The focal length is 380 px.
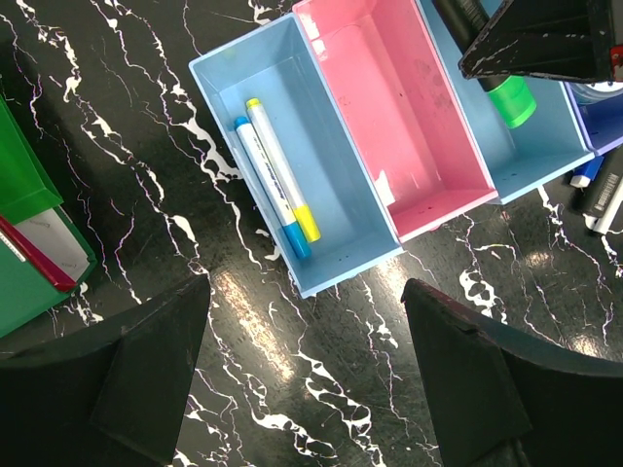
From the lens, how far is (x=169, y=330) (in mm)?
108

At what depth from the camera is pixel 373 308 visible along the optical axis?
13.27 inches

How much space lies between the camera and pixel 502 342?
3.32 inches

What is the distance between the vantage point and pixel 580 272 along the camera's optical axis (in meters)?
0.352

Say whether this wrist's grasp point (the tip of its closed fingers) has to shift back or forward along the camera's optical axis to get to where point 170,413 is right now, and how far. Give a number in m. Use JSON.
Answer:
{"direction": "back", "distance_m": 0.039}

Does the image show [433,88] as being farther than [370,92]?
No

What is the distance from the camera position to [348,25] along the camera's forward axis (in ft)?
1.000

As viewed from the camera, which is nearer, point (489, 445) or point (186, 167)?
point (489, 445)

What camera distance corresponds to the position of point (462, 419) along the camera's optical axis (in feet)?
0.313

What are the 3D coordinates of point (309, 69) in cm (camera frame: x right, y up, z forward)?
(-0.3, 11.8, 26.6)

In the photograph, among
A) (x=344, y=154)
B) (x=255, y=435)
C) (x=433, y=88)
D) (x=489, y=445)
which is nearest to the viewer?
(x=489, y=445)

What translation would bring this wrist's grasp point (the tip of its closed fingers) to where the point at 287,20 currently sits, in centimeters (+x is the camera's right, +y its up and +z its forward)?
(-1.4, 15.5, 8.7)

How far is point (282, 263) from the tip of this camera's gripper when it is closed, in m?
0.178

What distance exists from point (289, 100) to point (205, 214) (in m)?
0.116

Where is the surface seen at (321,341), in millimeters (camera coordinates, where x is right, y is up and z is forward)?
(8, -92, 335)

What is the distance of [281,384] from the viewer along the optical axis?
33.6 centimetres

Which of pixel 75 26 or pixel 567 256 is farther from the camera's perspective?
pixel 567 256

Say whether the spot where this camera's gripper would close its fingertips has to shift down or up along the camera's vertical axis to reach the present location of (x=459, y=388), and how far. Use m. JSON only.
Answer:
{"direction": "down", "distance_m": 0.020}

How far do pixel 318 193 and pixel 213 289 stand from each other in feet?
0.396

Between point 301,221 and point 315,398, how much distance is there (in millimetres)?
162

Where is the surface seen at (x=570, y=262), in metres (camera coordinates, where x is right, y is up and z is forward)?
(0.241, -0.023, 0.350)

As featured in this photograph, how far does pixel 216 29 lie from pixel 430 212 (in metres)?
0.222

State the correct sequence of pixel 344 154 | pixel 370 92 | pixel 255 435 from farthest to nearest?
pixel 255 435 > pixel 370 92 > pixel 344 154

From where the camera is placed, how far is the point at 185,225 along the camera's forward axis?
31.4 centimetres

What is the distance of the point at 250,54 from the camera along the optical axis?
262mm

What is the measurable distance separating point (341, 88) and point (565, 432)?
0.295 meters

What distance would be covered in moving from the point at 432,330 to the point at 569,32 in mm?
169
